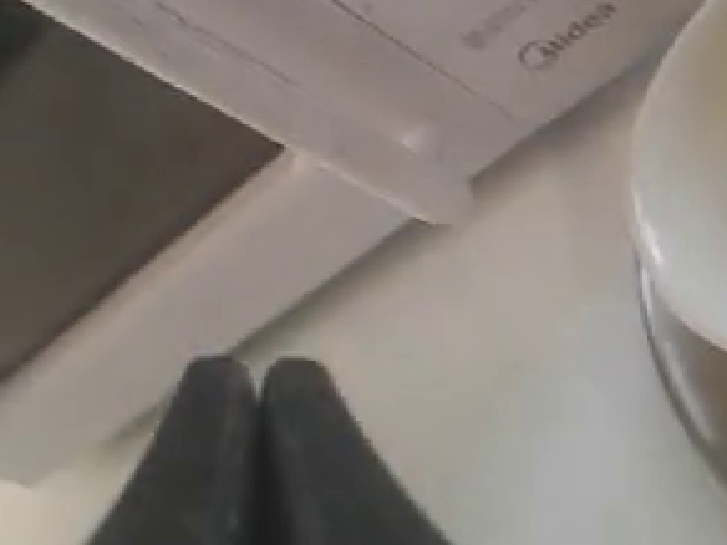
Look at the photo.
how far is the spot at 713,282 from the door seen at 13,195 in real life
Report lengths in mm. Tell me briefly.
Around 267 mm, point to point.
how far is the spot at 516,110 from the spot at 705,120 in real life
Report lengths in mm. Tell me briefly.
Around 91 mm, point to point.
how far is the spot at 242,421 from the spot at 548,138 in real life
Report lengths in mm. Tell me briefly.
Around 391 mm, point to point.
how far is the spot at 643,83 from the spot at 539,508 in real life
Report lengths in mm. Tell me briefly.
Around 155 mm, point to point.
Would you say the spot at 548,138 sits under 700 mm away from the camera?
yes
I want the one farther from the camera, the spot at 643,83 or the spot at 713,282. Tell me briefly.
It's the spot at 643,83.
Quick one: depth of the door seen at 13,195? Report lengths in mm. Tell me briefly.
Around 476 mm.
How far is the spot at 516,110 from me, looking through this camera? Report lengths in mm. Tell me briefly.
441 mm.
